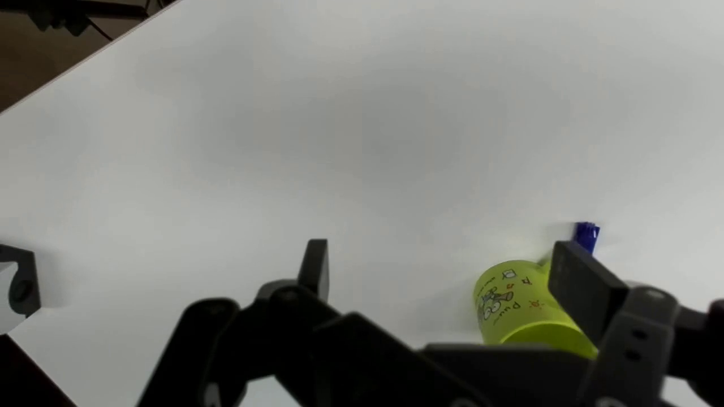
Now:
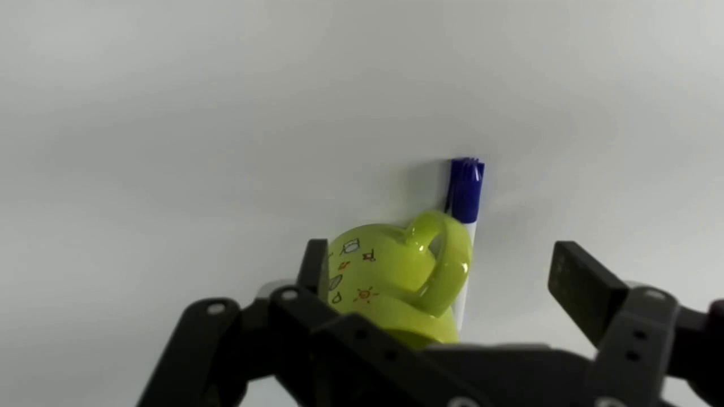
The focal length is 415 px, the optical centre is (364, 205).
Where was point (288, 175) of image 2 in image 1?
[469, 226]
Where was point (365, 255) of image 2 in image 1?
[523, 280]
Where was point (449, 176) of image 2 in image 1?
[576, 233]
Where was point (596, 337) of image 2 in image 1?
on the gripper
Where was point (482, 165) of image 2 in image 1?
[598, 228]
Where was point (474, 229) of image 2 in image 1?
hidden
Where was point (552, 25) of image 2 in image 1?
[650, 149]
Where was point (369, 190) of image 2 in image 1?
[519, 238]
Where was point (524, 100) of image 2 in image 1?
[629, 190]
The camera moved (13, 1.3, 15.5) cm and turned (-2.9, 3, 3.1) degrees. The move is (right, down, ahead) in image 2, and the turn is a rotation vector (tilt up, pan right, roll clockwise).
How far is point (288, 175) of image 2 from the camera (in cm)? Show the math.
Match in image 1: (469, 226)
Lens distortion: small
Corrected for the turn = (469, 226) rotated by (2.9, -3, -3.1) degrees = (446, 200)
Shift in x = 446 − 288 = 158 px
Pixels from centre = 446 − 364 = 82 px
Depth = (focal length × move right − pixels from centre × move ahead) ÷ shift = (415 × 13 − 82 × 15.5) ÷ 158 = (5395 − 1271) ÷ 158 = 4124 ÷ 158 = 26.1 cm
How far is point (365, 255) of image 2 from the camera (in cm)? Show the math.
Match in image 1: (523, 280)
Lens distortion: small
Corrected for the turn = (523, 280) rotated by (2.9, -3, -3.1) degrees = (501, 249)
Shift in x = 501 − 365 = 136 px
Pixels from centre = 501 − 364 = 137 px
Depth = (focal length × move right − pixels from centre × move ahead) ÷ shift = (415 × 13 − 137 × 15.5) ÷ 136 = (5395 − 2123.5) ÷ 136 = 3271.5 ÷ 136 = 24.1 cm
